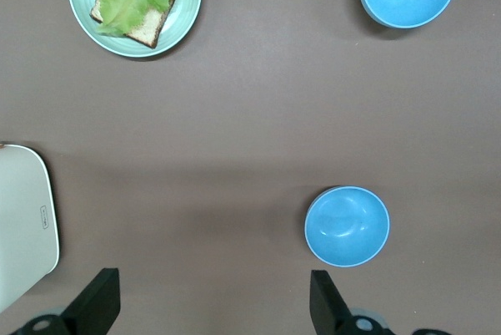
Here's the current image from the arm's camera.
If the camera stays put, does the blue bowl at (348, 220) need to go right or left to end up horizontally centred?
left
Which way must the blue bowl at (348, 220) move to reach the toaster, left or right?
left
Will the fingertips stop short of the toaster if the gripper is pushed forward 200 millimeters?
yep
